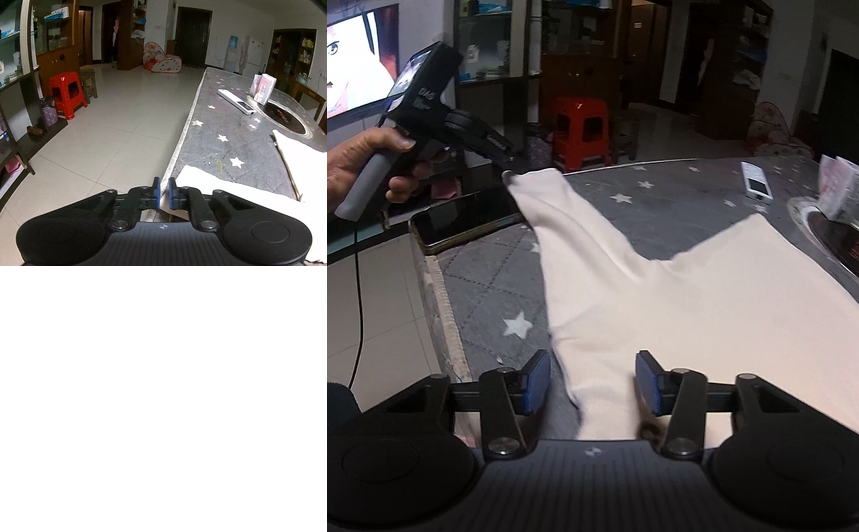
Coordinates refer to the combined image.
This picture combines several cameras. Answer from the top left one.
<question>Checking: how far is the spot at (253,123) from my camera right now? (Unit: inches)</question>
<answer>Approximately 13.7 inches</answer>
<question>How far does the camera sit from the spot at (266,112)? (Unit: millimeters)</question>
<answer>Approximately 445 millimeters</answer>
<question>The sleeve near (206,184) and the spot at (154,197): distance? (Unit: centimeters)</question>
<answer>Approximately 8.9 centimeters</answer>
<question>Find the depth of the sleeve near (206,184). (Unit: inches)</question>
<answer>Approximately 6.7 inches</answer>
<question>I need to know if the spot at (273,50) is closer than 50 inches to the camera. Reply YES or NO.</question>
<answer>NO</answer>
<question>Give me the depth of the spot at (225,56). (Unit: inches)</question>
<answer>Approximately 149.9 inches</answer>
